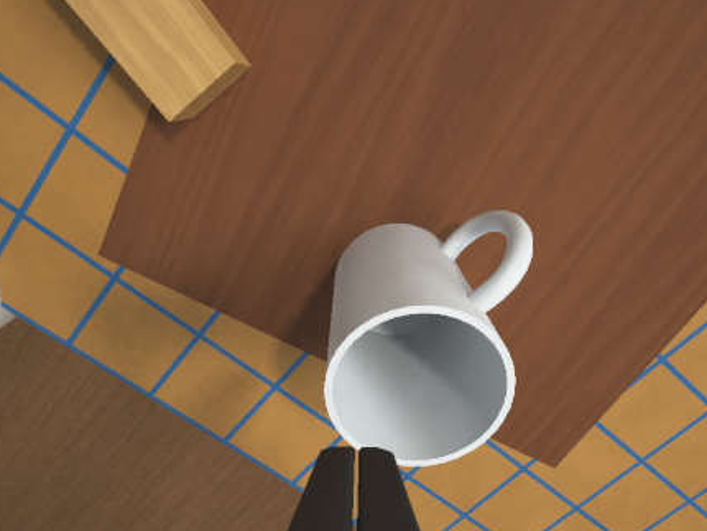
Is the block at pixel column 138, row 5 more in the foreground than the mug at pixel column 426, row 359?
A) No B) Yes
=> B
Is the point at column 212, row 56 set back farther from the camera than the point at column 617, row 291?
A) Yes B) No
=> B
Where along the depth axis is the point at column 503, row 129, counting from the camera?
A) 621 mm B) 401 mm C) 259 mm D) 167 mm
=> C
